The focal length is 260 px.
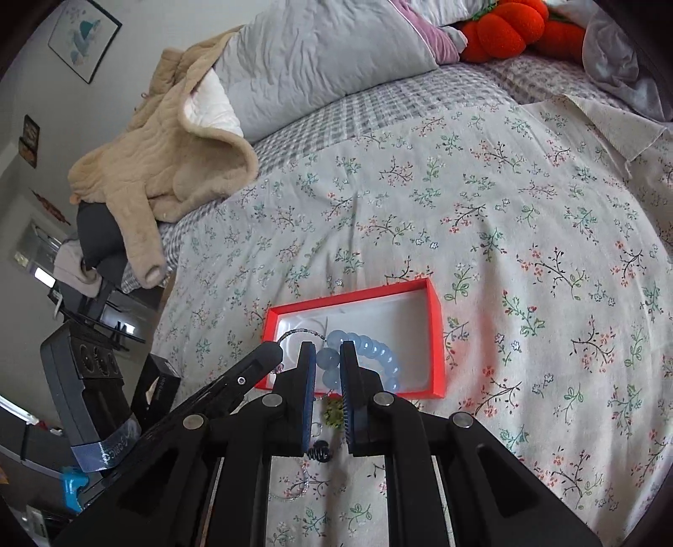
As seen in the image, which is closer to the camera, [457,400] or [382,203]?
[457,400]

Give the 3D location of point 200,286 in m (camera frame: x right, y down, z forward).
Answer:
(-0.285, 0.005, 0.524)

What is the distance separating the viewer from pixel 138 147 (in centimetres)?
77.6

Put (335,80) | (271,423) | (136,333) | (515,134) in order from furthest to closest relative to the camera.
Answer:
(136,333)
(335,80)
(515,134)
(271,423)

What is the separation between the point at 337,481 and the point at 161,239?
39.19 inches

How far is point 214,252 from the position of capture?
0.596m

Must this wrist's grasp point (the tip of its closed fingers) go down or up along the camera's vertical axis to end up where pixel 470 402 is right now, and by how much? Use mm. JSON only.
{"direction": "down", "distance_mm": 65}

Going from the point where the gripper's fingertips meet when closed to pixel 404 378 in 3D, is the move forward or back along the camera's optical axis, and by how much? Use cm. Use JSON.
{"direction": "forward", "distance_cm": 6.1}

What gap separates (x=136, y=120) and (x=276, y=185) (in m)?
1.208

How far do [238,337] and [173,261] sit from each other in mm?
555

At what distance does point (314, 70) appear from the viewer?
1.624 feet

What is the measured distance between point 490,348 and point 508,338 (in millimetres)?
20

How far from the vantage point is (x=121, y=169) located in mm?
780

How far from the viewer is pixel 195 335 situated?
17.32 inches

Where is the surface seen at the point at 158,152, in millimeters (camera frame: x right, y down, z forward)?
(-686, -529, 774)

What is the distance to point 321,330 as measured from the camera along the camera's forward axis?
26.6cm

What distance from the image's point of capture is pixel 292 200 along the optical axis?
1.548 feet

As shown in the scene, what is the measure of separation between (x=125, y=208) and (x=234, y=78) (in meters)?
0.662

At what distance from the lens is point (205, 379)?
36.7 centimetres

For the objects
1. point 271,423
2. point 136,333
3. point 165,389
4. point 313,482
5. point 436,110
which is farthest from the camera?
point 136,333

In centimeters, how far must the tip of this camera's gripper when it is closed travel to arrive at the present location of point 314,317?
14.6

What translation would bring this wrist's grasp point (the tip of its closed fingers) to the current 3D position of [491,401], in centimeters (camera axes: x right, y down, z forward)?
(13.5, 6.2, 4.1)

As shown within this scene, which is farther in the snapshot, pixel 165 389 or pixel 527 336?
pixel 165 389

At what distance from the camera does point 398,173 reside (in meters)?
0.373

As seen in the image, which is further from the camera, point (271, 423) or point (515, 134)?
point (515, 134)

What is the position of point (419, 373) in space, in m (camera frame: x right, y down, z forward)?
(0.070, 0.069, 0.184)

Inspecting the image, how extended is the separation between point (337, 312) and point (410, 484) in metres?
0.215
